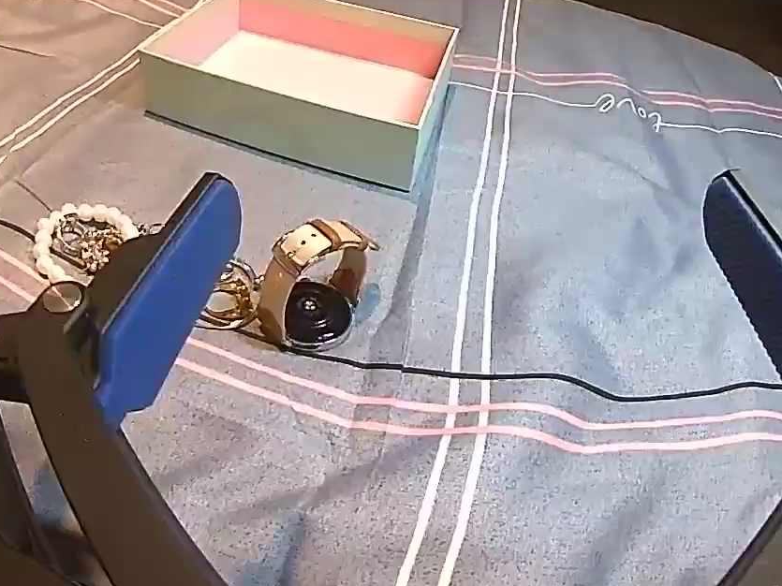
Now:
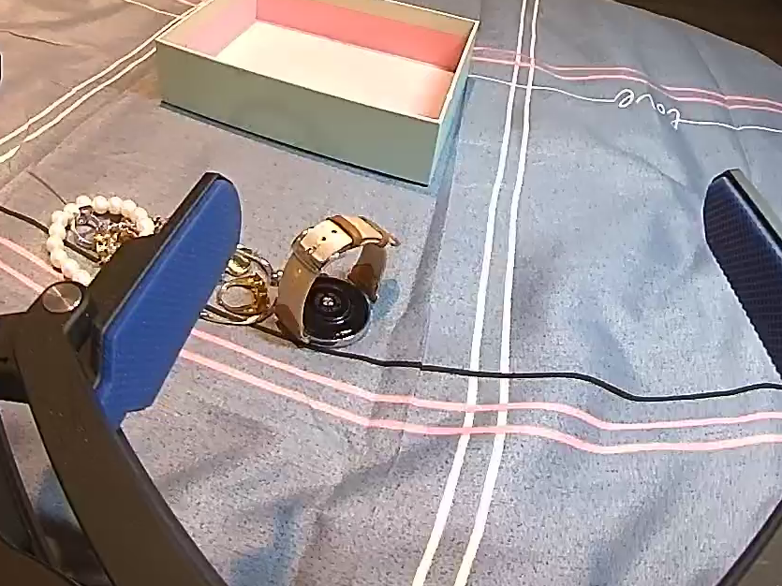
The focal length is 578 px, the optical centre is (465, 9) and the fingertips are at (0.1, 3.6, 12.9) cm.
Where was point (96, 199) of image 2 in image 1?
[82, 207]
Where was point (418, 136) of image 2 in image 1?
[398, 142]
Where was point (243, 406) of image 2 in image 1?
[227, 409]
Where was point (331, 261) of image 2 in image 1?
[311, 265]
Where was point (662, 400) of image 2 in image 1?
[645, 400]
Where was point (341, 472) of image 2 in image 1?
[324, 473]
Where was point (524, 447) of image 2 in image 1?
[506, 448]
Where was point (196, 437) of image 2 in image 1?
[181, 440]
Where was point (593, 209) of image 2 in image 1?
[574, 213]
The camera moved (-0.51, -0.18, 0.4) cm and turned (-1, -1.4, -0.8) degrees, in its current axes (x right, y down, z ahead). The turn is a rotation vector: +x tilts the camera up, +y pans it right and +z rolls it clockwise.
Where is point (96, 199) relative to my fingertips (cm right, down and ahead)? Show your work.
Match in image 1: (82, 207)
Lens distortion: too large to triangulate
Depth by eye: about 25.0 cm
Right of the camera: about -19.7 cm
Down from the camera: about 10.2 cm
Offset = (right, down, depth) - fingertips = (-19.7, 10.2, 25.0) - (0.1, 3.6, 12.9) = (-19.8, 6.6, 12.1) cm
Between the fingers? no
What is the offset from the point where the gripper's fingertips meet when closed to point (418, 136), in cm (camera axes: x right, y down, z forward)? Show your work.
Match in image 1: (398, 142)
Lens distortion: small
Corrected for the turn = (398, 142) rotated by (1, 1.4, 0.8) degrees = (411, 130)
Shift in x = 411 - 418 = -7 px, too small to triangulate
Depth by eye: about 33.0 cm
Right of the camera: about -2.8 cm
Down from the camera: about 7.4 cm
Offset = (right, down, depth) - fingertips = (-2.8, 7.4, 33.0) - (0.1, 3.6, 12.9) = (-2.9, 3.8, 20.1) cm
Between the fingers? no
